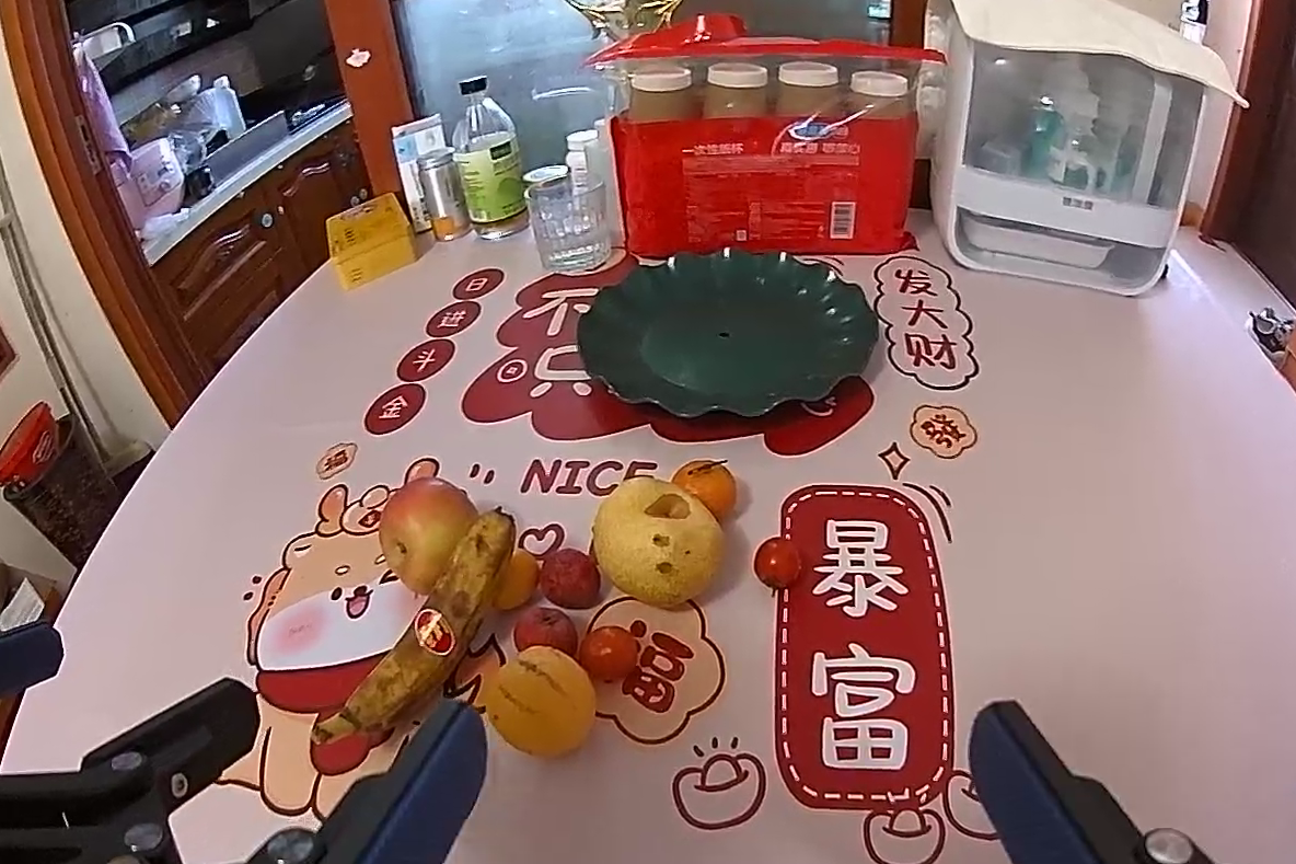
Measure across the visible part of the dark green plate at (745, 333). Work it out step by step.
Physical size ≈ 23.9 cm
Edge pixels: (577, 335), (877, 330)
Apparent size = √((877 - 577)² + (335 - 330)²) = 300 px
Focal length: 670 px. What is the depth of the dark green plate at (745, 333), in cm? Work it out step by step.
Distance = focal length · physical size / apparent size = 670 · 23.9 / 300 = 53.4 cm
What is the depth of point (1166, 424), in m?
0.46
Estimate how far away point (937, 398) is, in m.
0.48
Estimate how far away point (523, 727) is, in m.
0.29
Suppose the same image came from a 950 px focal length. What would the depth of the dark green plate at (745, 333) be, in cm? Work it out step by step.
Distance = focal length · physical size / apparent size = 950 · 23.9 / 300 = 75.7 cm
